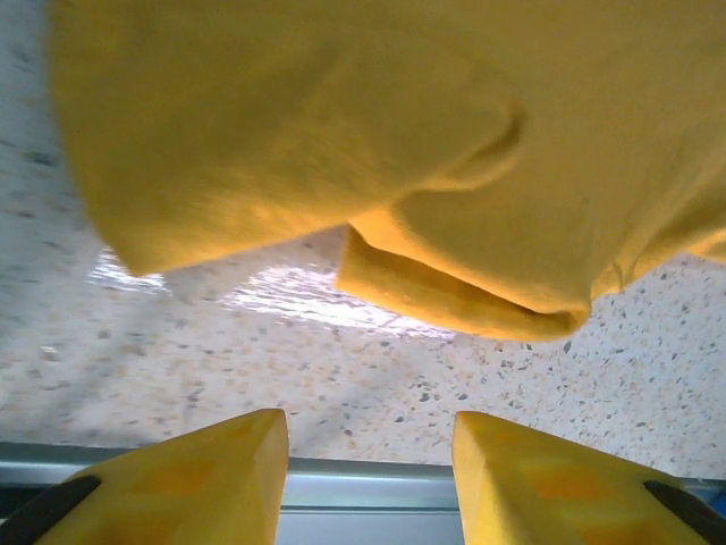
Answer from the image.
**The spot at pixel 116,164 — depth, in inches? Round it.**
4

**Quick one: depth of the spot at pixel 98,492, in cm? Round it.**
6

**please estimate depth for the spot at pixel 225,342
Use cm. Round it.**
14

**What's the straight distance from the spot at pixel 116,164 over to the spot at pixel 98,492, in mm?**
67

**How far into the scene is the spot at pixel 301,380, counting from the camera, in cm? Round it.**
15

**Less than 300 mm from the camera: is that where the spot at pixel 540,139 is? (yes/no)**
yes

